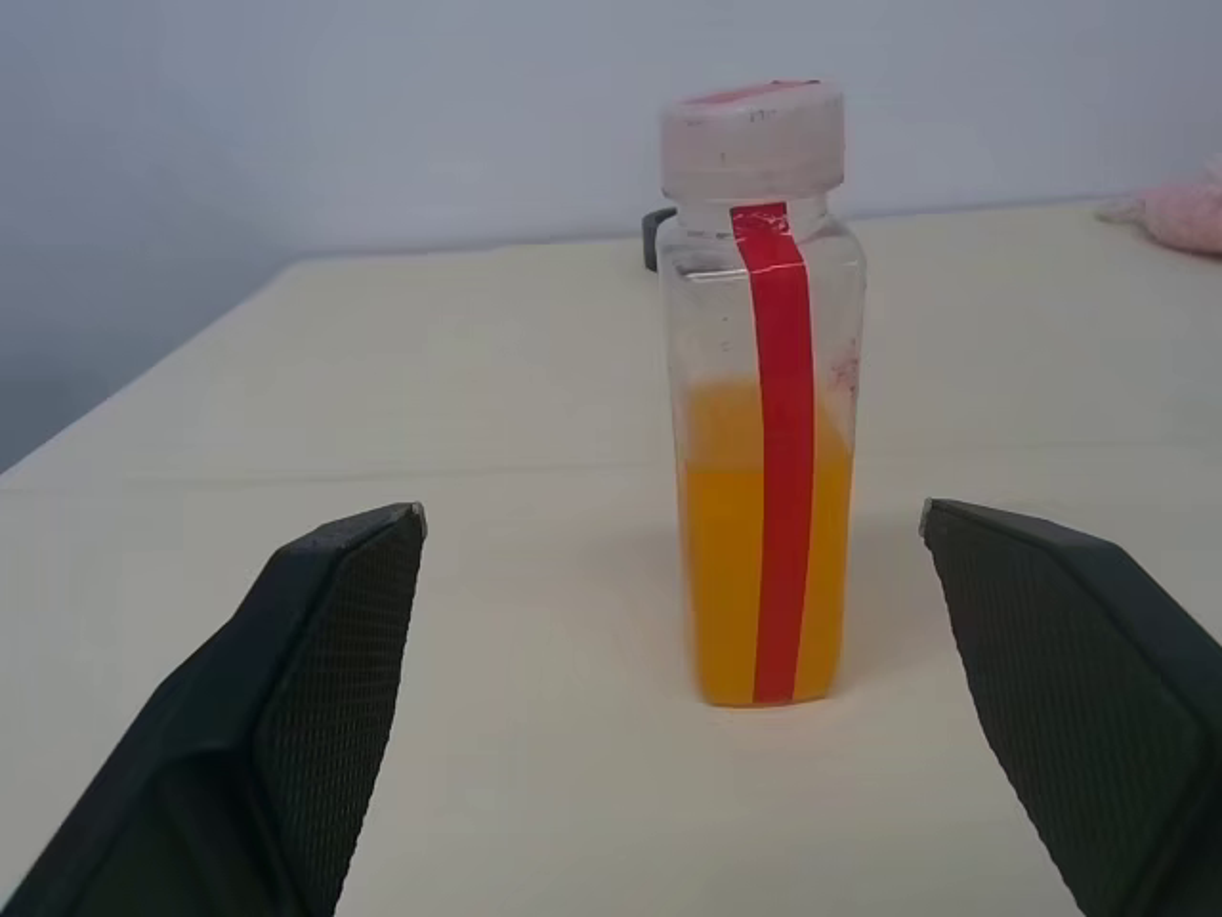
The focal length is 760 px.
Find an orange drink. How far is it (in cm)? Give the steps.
Position in the image: (726, 556)
Edge pixels: (672, 402), (859, 386)
Size in the image = √((859 - 672)² + (402 - 386)²) = 188 px
Real size ≈ 4.2 cm
Depth = focal length · real size / size in the image = 760 · 4.2 / 188 = 17.0 cm
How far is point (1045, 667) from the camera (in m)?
0.08
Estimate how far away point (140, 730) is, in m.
0.06
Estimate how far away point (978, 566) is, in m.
0.09
